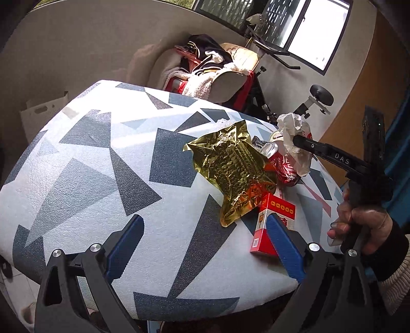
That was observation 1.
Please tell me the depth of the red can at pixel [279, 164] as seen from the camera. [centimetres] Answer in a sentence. The camera is 30.0 centimeters from the red can at pixel [279, 164].
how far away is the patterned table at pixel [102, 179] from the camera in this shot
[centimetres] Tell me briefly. Close to 19.0 centimeters.
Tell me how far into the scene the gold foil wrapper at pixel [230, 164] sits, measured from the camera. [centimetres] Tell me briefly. About 21.6 centimeters from the camera.
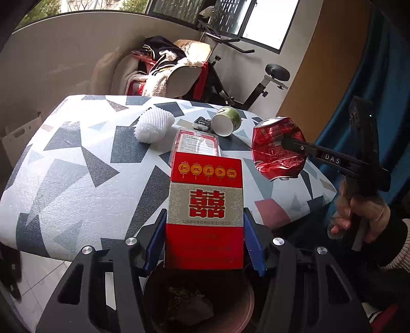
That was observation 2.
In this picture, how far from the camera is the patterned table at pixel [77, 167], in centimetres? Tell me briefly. Estimated at 23.1 centimeters.
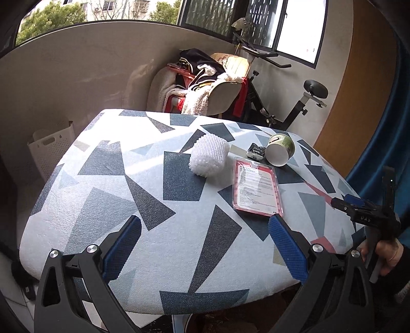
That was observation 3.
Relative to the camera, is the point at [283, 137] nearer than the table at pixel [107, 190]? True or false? False
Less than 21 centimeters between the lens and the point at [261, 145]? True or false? False
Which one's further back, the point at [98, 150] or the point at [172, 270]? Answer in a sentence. The point at [98, 150], it's more distant.
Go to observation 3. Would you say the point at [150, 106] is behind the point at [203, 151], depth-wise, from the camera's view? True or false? True
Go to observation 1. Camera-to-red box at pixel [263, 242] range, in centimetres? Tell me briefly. Roughly 17.8 centimeters from the viewpoint.
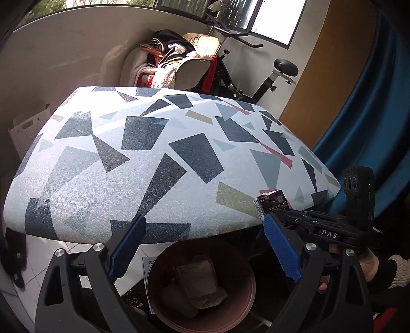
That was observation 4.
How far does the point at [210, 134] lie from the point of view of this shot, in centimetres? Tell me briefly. Estimated at 41.3 centimeters.
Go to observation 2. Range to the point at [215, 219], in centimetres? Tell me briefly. 10.7 centimeters from the camera.
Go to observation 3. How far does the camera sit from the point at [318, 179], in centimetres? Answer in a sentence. Its depth is about 41.7 centimeters.
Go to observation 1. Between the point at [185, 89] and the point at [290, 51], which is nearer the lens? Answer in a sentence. The nearer one is the point at [185, 89].
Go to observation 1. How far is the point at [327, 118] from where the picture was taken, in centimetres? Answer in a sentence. It's 93.6 centimeters away.
